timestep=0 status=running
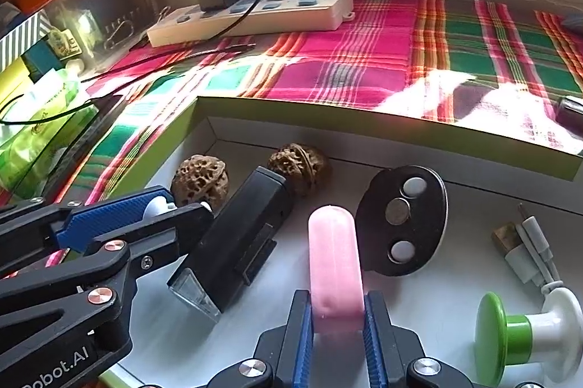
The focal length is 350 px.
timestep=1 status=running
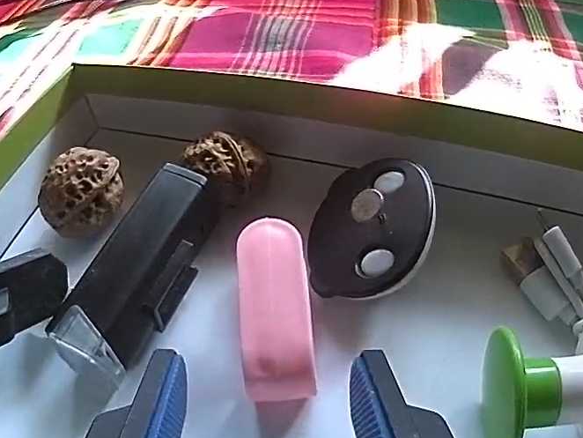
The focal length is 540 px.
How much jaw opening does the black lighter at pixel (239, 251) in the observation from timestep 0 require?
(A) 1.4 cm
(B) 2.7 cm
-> (B)
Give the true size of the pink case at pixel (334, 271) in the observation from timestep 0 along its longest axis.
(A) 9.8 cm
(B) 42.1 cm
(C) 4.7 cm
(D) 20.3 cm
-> (C)
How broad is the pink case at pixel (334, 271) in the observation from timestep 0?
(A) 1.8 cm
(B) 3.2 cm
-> (A)
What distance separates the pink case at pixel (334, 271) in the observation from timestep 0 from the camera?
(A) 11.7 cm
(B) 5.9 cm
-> (A)
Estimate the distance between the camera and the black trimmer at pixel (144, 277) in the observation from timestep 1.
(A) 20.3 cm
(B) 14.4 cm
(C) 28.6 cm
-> (B)
